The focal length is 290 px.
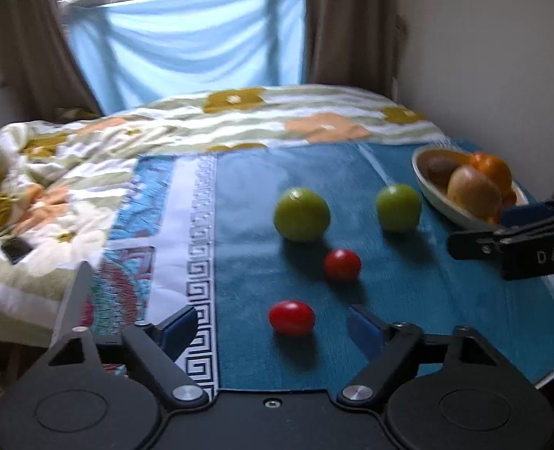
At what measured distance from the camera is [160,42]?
1263 mm

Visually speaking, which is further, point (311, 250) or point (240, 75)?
point (240, 75)

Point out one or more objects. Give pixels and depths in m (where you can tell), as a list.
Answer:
- flowered quilt (238,117): 1.041 m
- phone (16,249)
- teal cloth (432,305): 0.233 m
- white bowl (428,193): 0.328 m

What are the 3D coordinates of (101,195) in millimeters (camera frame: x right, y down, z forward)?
(-508, -94, 724)

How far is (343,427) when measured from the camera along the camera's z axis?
49 mm

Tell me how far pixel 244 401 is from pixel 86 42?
1.850 metres

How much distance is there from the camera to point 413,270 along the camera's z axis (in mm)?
266

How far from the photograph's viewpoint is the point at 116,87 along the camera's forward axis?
1.353 metres

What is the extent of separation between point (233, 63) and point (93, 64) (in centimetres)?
82.7

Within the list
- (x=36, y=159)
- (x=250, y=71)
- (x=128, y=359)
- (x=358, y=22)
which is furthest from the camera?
(x=250, y=71)

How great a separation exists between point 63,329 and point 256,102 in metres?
1.144

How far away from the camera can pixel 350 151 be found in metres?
0.449

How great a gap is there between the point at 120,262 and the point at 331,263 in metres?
0.216

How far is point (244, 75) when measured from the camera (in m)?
1.511

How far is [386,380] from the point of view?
2.51 inches

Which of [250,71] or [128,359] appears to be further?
[250,71]

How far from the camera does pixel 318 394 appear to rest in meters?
0.061

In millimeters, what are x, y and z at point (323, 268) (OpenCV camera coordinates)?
(44, 41, 271)
